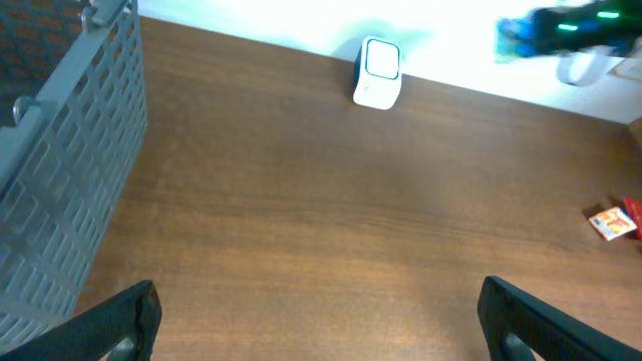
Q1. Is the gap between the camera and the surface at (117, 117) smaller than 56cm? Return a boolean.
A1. True

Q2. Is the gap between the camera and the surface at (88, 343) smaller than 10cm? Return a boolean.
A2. True

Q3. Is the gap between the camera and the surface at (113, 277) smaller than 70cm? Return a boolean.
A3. True

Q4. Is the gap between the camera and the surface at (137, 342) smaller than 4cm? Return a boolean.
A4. False

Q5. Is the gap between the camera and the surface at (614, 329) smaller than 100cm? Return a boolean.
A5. True

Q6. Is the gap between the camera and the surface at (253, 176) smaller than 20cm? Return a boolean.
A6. False

